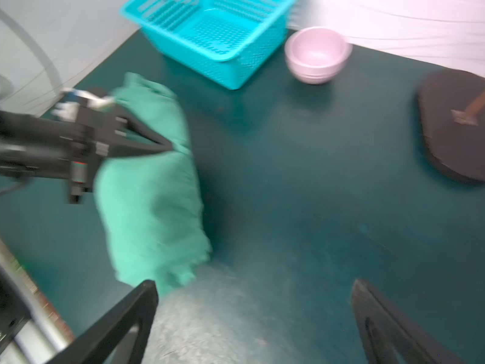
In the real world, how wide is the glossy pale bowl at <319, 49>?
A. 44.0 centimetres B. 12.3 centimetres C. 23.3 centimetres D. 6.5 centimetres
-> B.
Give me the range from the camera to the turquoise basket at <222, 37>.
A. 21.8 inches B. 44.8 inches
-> A.
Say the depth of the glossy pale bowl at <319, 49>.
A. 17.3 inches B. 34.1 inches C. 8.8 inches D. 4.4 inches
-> A.
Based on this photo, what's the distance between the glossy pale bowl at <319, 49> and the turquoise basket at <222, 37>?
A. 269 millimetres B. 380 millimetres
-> A.
